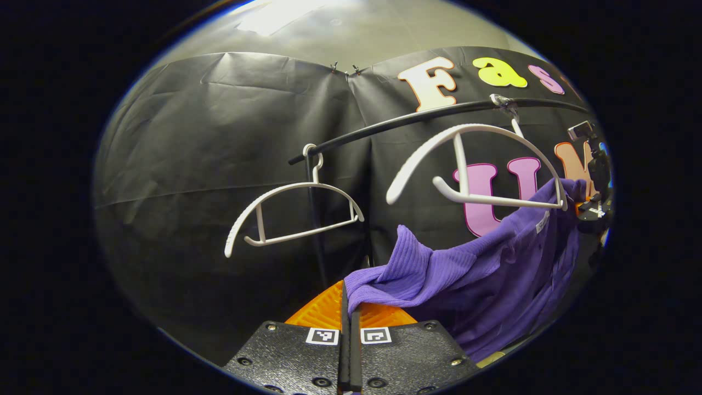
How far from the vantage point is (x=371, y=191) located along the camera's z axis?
0.658 meters

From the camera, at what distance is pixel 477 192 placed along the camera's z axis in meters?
0.439

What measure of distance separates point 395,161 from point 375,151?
0.095 metres

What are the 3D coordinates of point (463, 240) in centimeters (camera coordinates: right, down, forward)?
(35.3, 14.4, 45.6)

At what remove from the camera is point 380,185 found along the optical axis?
647 millimetres

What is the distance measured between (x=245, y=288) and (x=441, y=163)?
27.28 inches

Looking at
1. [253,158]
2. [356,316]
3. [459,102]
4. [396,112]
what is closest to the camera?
[356,316]

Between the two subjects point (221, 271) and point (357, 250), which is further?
point (357, 250)

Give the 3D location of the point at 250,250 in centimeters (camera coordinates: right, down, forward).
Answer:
(-22.5, 12.7, 33.1)

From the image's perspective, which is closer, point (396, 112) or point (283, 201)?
point (283, 201)

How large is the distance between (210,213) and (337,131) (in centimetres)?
49.8

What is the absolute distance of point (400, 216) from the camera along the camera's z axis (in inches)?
23.55

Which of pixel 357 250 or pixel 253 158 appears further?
pixel 357 250

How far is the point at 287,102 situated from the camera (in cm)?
46.2

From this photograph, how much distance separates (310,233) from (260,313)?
30.3 cm

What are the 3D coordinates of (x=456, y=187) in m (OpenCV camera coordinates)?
(0.342, -0.045, 0.495)

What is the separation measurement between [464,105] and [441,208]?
41.2 centimetres

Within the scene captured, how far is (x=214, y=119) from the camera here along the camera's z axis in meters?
0.295

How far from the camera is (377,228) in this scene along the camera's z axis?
25.45 inches

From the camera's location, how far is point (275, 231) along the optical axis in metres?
0.374

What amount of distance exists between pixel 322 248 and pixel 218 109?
0.480 m

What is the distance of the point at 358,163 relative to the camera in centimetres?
62.1

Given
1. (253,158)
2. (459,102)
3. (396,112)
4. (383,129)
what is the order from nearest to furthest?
(383,129) < (253,158) < (459,102) < (396,112)
